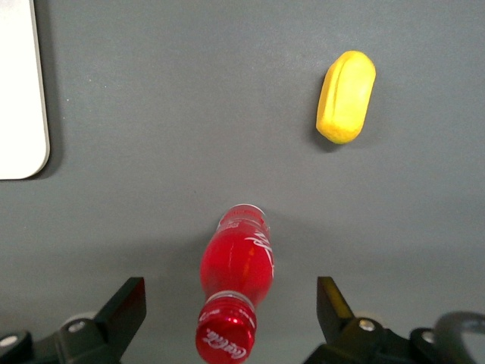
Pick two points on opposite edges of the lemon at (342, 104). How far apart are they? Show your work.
True size ≈ 8.1 cm
Edges: (333, 143), (356, 50)
Size in the image = √((356 − 333)² + (143 − 50)²) = 96 px
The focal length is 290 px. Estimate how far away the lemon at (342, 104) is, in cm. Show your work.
Depth = focal length × true size / size in the image = 290 × 8.1 / 96 = 24.5 cm
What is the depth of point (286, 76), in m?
0.289
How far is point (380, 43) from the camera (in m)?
0.282
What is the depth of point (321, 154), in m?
0.297
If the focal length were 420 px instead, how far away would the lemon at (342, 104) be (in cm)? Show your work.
Depth = focal length × true size / size in the image = 420 × 8.1 / 96 = 35.4 cm
